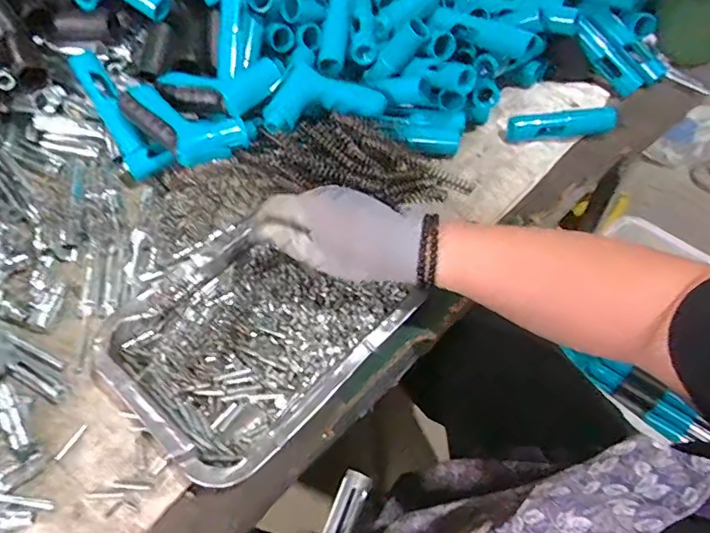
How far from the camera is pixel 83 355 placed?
18.11 inches

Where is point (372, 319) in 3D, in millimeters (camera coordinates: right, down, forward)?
(15, 47, 470)

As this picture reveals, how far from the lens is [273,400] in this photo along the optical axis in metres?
0.426

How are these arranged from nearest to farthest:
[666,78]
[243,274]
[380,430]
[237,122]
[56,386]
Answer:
1. [56,386]
2. [243,274]
3. [237,122]
4. [666,78]
5. [380,430]

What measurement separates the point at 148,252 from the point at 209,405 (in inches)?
6.91

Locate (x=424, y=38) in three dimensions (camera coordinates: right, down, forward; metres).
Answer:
(0.077, -0.255, 0.596)

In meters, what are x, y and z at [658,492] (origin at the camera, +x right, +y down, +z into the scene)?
(0.157, 0.117, 0.277)

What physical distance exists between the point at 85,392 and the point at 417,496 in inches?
16.39

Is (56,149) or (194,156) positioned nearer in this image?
(194,156)

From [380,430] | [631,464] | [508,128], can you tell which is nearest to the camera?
[631,464]

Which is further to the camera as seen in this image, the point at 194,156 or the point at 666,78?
the point at 666,78

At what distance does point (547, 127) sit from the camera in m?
0.620

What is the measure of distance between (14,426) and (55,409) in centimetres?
3.3

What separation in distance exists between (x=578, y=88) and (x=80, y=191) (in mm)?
601

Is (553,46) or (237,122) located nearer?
(237,122)

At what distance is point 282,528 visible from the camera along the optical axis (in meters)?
0.859

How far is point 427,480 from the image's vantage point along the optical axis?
65.1 cm

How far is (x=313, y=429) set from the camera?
0.422 meters

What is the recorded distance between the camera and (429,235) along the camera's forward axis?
416 millimetres

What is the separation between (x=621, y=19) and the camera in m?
0.697

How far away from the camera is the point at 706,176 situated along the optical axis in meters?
1.383

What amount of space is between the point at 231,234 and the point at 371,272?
160 mm

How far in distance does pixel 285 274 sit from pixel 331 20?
33.9 centimetres
